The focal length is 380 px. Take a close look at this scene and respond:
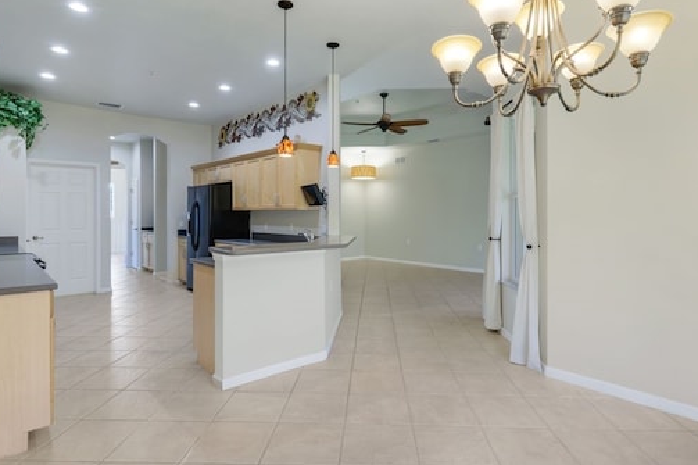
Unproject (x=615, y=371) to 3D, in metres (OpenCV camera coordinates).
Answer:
(1.89, 0.98, 2.71)

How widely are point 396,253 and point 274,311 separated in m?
6.76

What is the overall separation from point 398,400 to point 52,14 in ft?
13.8

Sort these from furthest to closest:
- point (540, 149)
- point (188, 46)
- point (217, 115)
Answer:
point (217, 115)
point (188, 46)
point (540, 149)

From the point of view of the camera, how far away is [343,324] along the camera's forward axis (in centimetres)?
448

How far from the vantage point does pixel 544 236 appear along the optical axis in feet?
10.1

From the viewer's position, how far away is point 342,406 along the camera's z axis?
2604 mm

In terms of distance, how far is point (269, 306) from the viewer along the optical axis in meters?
3.06

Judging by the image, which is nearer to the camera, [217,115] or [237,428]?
[237,428]

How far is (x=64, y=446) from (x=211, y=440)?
79 centimetres

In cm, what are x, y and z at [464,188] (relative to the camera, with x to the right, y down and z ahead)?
(244, -95, 805)

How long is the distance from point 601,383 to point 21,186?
22.2ft

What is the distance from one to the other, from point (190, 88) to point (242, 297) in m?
3.62

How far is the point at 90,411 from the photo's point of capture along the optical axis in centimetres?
257

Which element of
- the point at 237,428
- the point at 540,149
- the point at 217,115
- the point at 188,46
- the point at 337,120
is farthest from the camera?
the point at 217,115

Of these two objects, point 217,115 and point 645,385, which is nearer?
point 645,385

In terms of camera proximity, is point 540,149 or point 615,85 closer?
point 615,85

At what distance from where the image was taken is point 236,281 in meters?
2.89

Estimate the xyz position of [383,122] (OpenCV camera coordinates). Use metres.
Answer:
(0.61, -1.92, 6.65)

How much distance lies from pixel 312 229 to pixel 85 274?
3852 millimetres

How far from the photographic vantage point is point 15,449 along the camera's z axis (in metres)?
2.12

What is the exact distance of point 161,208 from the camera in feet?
25.5

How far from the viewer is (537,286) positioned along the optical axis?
3.14 meters
